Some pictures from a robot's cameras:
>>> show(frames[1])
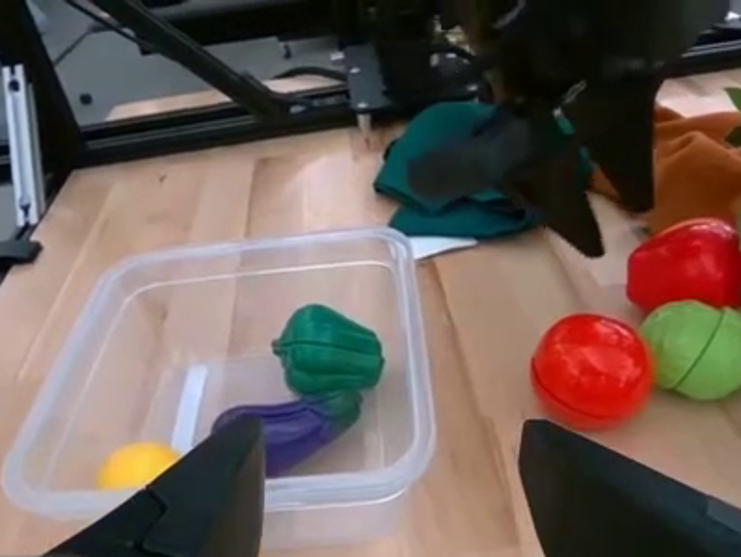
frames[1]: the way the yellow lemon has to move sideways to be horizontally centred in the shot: right.
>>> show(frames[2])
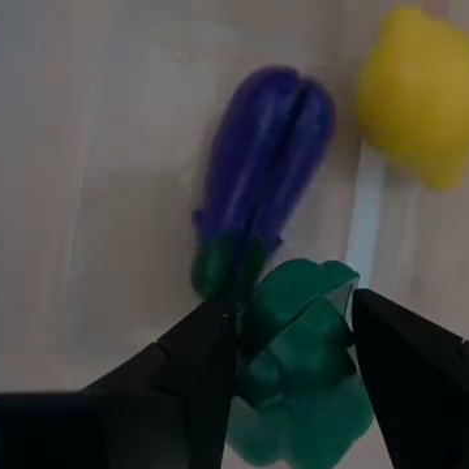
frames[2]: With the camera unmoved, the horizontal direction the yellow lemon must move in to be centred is left.
